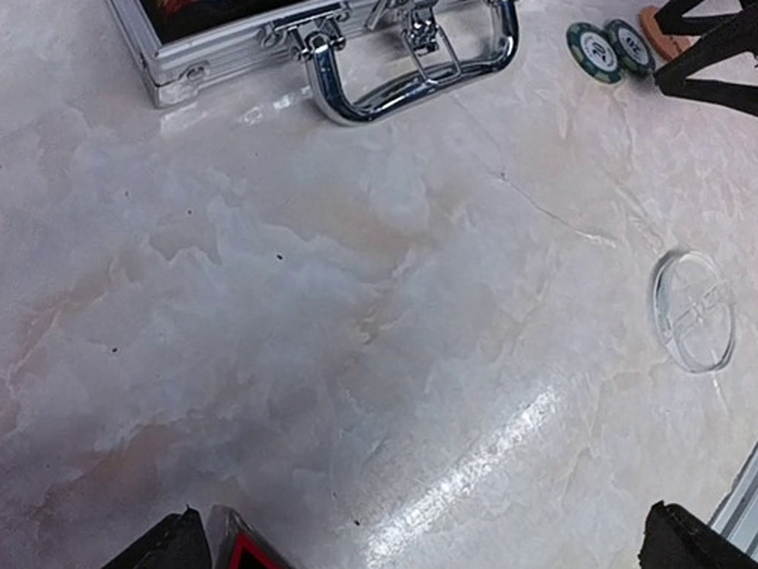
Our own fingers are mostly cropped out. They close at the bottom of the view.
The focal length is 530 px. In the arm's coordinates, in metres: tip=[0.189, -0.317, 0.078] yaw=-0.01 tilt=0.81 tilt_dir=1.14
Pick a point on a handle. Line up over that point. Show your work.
Handle: at (426, 81)
Going straight down, the gripper lands at: (331, 499)
Offset right in the image ≈ 0.029 m
Offset up in the image ≈ 0.151 m
Image right, in the arm's axes = (cos(yaw), sin(yaw)) = (cos(-0.01), sin(-0.01)) = (1.000, -0.010)
Image up, in the arm's axes = (-sin(yaw), cos(yaw)) = (0.010, 1.000)
Move = offset right × image right + offset up × image up = 0.029 × (1.000, -0.010) + 0.151 × (0.010, 1.000) = (0.031, 0.151) m
Goal = tip + move = (0.189, -0.317) + (0.031, 0.151) = (0.220, -0.166) m
Length of the move = √(0.031² + 0.151²) = 0.154 m
Lined up already (within 0.02 m)? 0.154 ≥ 0.02, so no
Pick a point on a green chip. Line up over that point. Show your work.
Green chip: at (589, 47)
Going straight down, the gripper lands at: (331, 499)
Offset right in the image ≈ 0.133 m
Offset up in the image ≈ 0.215 m
Image right, in the arm's axes = (cos(yaw), sin(yaw)) = (cos(-0.01), sin(-0.01)) = (1.000, -0.010)
Image up, in the arm's axes = (-sin(yaw), cos(yaw)) = (0.010, 1.000)
Move = offset right × image right + offset up × image up = 0.133 × (1.000, -0.010) + 0.215 × (0.010, 1.000) = (0.135, 0.214) m
Goal = tip + move = (0.189, -0.317) + (0.135, 0.214) = (0.324, -0.103) m
Length of the move = √(0.135² + 0.214²) = 0.253 m
Lined up already (within 0.02 m)? 0.253 ≥ 0.02, so no
